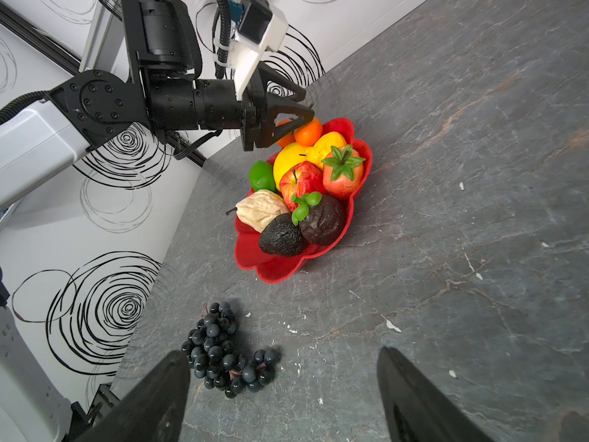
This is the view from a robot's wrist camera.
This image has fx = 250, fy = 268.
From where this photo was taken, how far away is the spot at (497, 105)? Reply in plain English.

The range from the camera to the spot at (497, 105) is 28 cm.

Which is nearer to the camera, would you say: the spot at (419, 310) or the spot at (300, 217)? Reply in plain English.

Between the spot at (419, 310) and the spot at (300, 217), the one closer to the camera is the spot at (419, 310).

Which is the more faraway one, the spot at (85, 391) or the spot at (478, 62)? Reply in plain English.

From the camera's viewpoint, the farther of the spot at (85, 391) and the spot at (478, 62) is the spot at (85, 391).

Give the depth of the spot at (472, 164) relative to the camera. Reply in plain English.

Seen from the camera, the spot at (472, 164) lies at a depth of 27 cm.

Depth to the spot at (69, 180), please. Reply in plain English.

Seen from the camera, the spot at (69, 180) lies at a depth of 66 cm.

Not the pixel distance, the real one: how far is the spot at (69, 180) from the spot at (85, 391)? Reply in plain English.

Taking depth into account, the spot at (69, 180) and the spot at (85, 391) are 53 cm apart.

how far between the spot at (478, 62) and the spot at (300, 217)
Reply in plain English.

Taking depth into account, the spot at (478, 62) and the spot at (300, 217) are 28 cm apart.

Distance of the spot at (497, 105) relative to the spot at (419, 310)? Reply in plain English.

The estimated distance from the spot at (497, 105) to the spot at (419, 310) is 22 cm.

